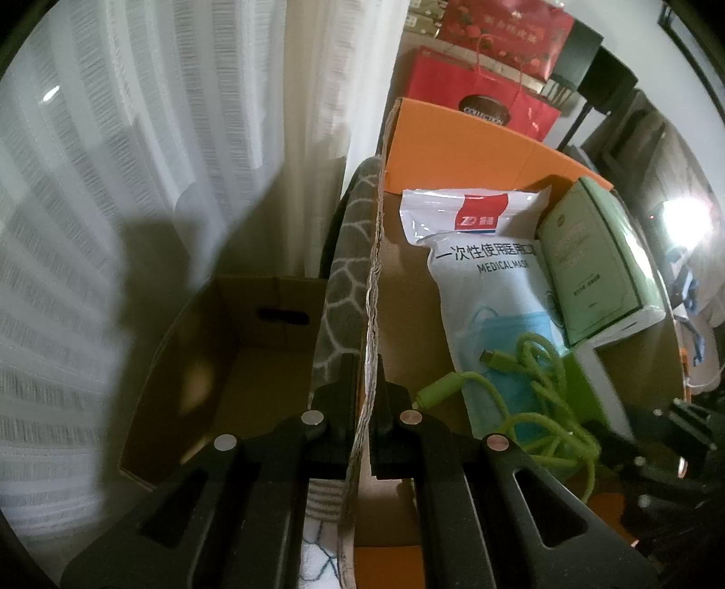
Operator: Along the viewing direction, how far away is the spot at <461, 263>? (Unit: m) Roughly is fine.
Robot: Around 0.19 m
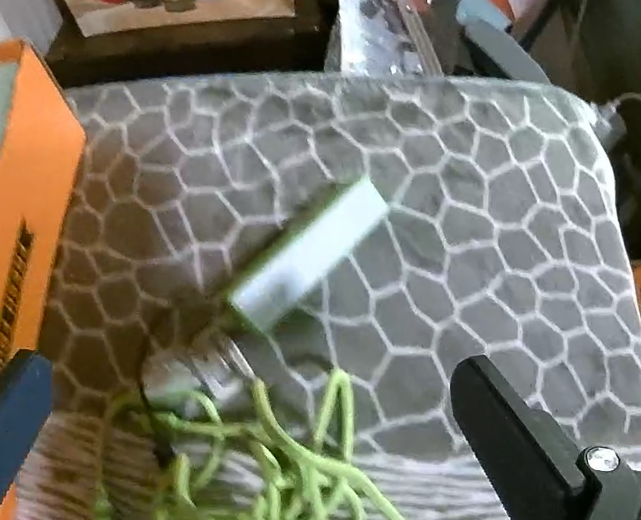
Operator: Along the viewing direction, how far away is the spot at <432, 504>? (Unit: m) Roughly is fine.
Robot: Around 0.21 m
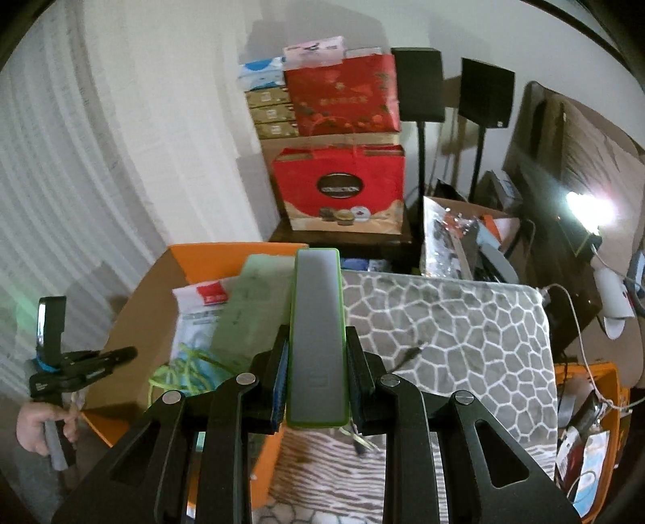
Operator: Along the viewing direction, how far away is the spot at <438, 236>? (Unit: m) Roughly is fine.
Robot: Around 0.60 m
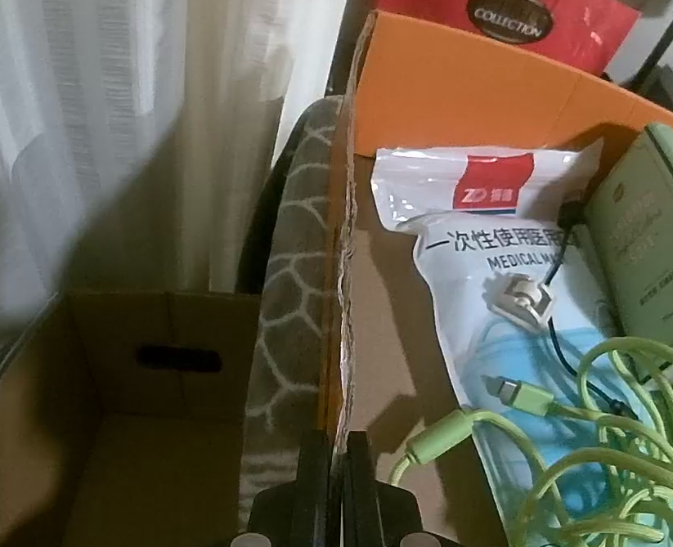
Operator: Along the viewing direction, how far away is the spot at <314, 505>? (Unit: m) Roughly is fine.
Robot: Around 0.09 m
